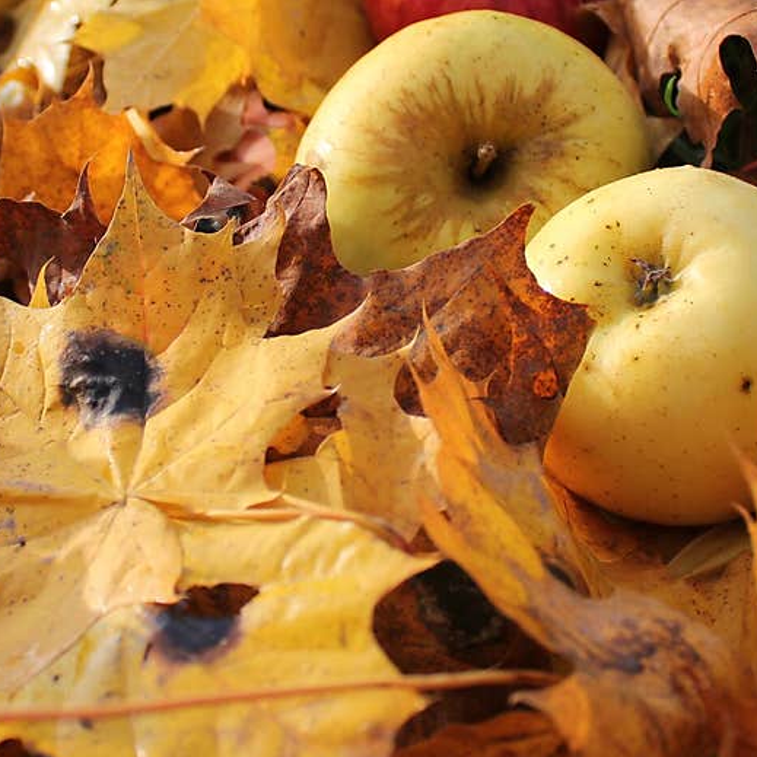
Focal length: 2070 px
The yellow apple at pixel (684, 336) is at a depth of 395 mm.
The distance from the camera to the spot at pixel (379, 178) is 451 mm.
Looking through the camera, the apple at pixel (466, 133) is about 457 mm away.
